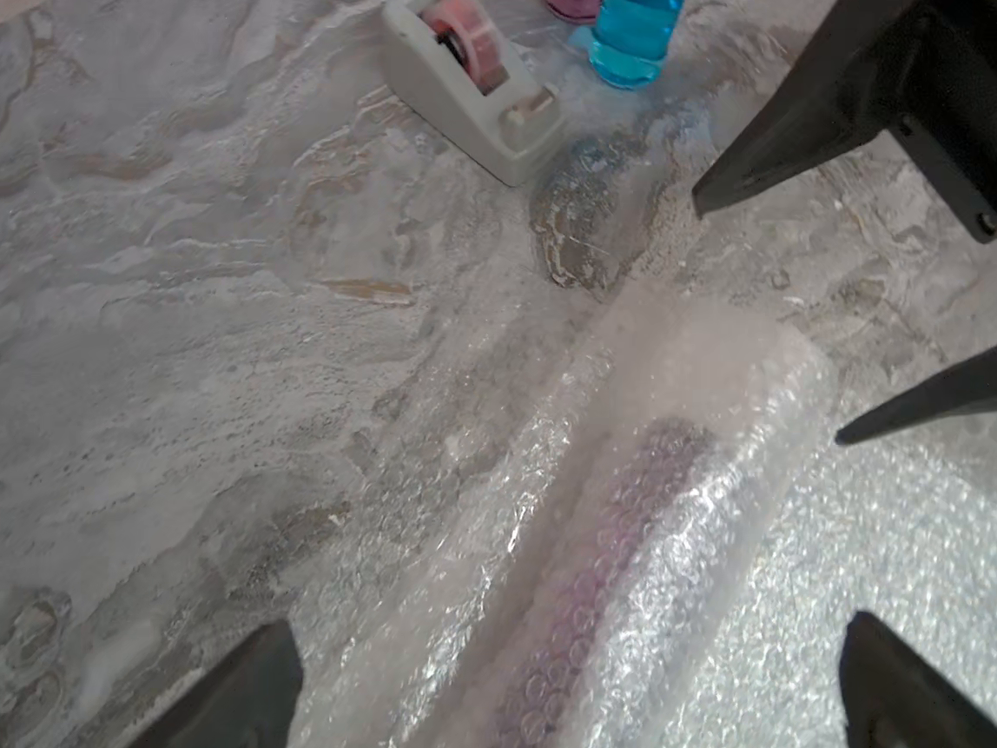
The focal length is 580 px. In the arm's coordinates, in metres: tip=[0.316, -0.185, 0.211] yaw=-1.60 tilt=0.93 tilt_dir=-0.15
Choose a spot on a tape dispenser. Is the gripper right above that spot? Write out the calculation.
Tape dispenser: at (470, 76)
Where the gripper would land: (500, 624)
Error right in the picture ~ -0.032 m
Error up in the picture ~ 0.258 m
Picture right, in the arm's axes = (cos(yaw), sin(yaw)) = (cos(-1.60), sin(-1.60)) = (-0.029, -1.000)
Picture up, in the arm's axes = (-sin(yaw), cos(yaw)) = (1.000, -0.029)
Move = error right * picture right + error up * picture up = -0.032 * (-0.029, -1.000) + 0.258 * (1.000, -0.029) = (0.259, 0.025) m
Goal = tip + move = (0.316, -0.185) + (0.259, 0.025) = (0.575, -0.160) m
Distance to move = sqrt(0.259**2 + 0.025**2) = 0.260 m
Lined up (within 0.02 m)? 0.260 >= 0.02, so no
